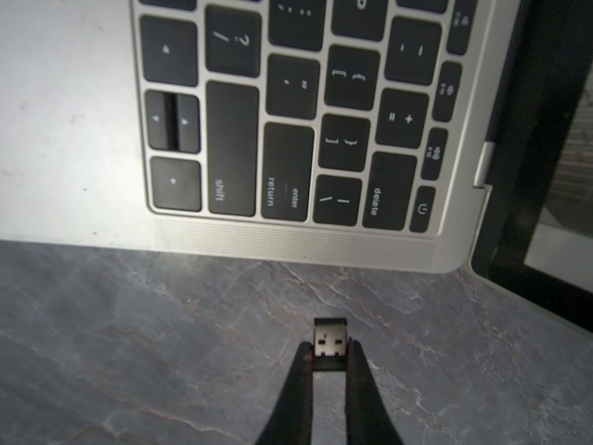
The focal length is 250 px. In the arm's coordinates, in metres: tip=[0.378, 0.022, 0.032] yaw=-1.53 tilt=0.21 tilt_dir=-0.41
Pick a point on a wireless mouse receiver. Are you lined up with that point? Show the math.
Wireless mouse receiver: pixel (331, 340)
Spot straight below the gripper: (326, 358)
Offset right in the picture: about 0.001 m
Offset up in the picture: about 0.010 m
Picture right, in the arm's axes = (cos(yaw), sin(yaw)) = (cos(-1.53), sin(-1.53)) = (0.041, -0.999)
Picture up, in the arm's axes = (-sin(yaw), cos(yaw)) = (0.999, 0.041)
Move = offset right * picture right + offset up * picture up = 0.001 * (0.041, -0.999) + 0.010 * (0.999, 0.041) = (0.010, -0.001) m
Goal = tip + move = (0.378, 0.022) + (0.010, -0.001) = (0.388, 0.021) m
Distance to move = sqrt(0.010^2 + (-0.001)^2) = 0.010 m
Lined up (within 0.02 m)? 0.010 < 0.02, so yes
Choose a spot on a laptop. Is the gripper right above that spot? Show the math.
Laptop: pixel (43, 115)
Spot straight below the gripper: (326, 358)
Offset right in the picture: about -0.085 m
Offset up in the picture: about 0.081 m
Picture right, in the arm's axes = (cos(yaw), sin(yaw)) = (cos(-1.53), sin(-1.53)) = (0.041, -0.999)
Picture up, in the arm's axes = (-sin(yaw), cos(yaw)) = (0.999, 0.041)
Move = offset right * picture right + offset up * picture up = -0.085 * (0.041, -0.999) + 0.081 * (0.999, 0.041) = (0.077, 0.088) m
Goal = tip + move = (0.378, 0.022) + (0.077, 0.088) = (0.455, 0.110) m
Distance to move = sqrt(0.077^2 + 0.088^2) = 0.117 m
Lined up (within 0.02 m)? 0.117 >= 0.02, so no
